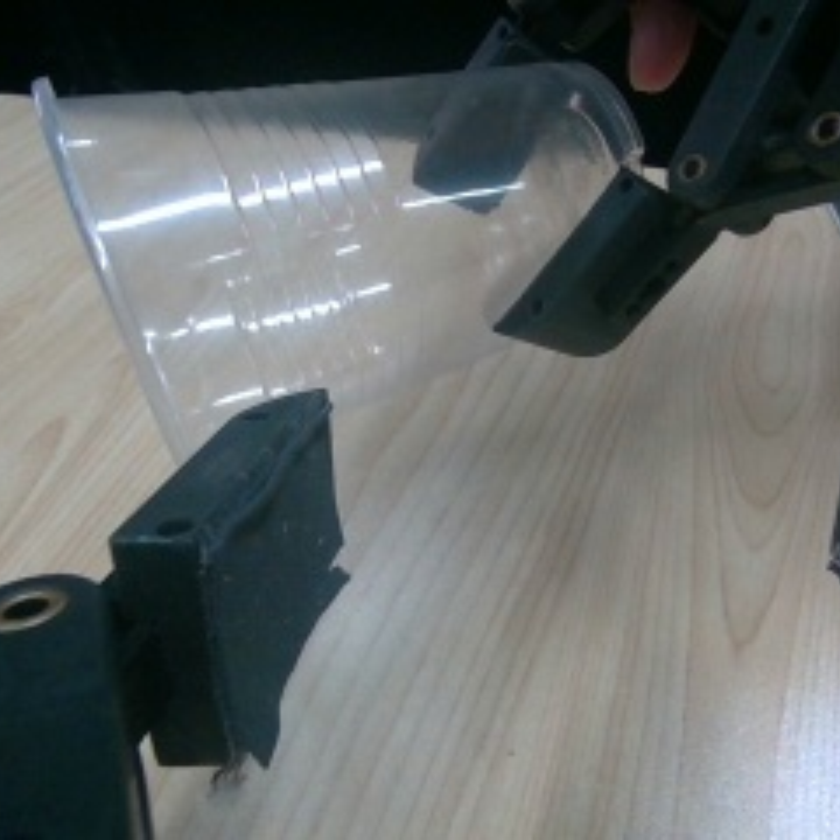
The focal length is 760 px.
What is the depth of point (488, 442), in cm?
23.9
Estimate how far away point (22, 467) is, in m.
0.236
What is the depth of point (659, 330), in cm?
27.7
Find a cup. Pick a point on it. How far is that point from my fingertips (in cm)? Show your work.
Where the fingertips would meet: pixel (582, 471), depth ≈ 11.4 cm
Cup: pixel (323, 222), depth ≈ 12.1 cm
Forward = object depth - fingertip depth = 12.1 - 11.4 = 0.7 cm
Right of the fingertips ≈ -4.1 cm
Down from the fingertips ≈ -3.9 cm
Total distance = √(forward² + right² + down²) = √(0.7² + (-4.1)² + (-3.9)²) = 5.7 cm
